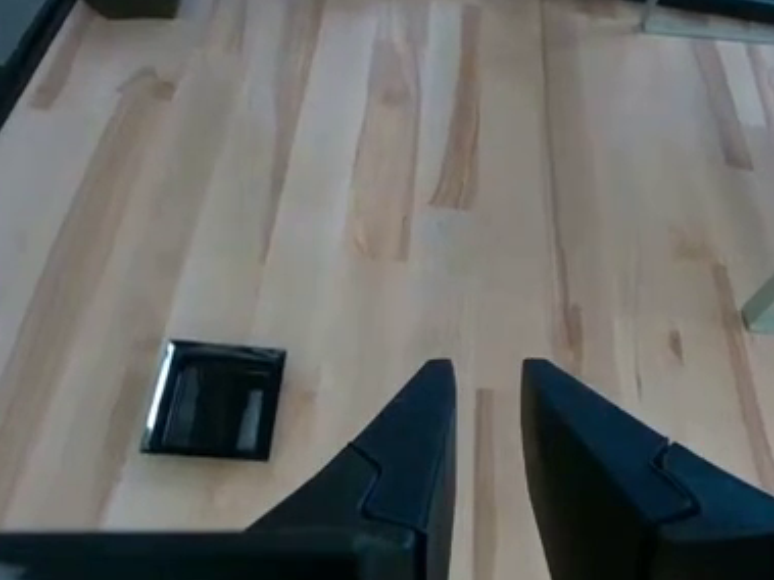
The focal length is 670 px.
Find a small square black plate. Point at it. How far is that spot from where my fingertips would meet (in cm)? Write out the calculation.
Where the fingertips would meet: pixel (504, 395), depth ≈ 10.9 cm
Small square black plate: pixel (213, 407), depth ≈ 34.1 cm
Forward = object depth - fingertip depth = 34.1 - 10.9 = 23.2 cm
Right of the fingertips ≈ -12.7 cm
Down from the fingertips ≈ 4.6 cm
Distance = sqrt(forward^2 + right^2 + down^2) = sqrt(23.2^2 + (-12.7)^2 + 4.6^2) = 26.8 cm
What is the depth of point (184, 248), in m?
0.402
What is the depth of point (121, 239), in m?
0.398
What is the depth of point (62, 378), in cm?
34.7
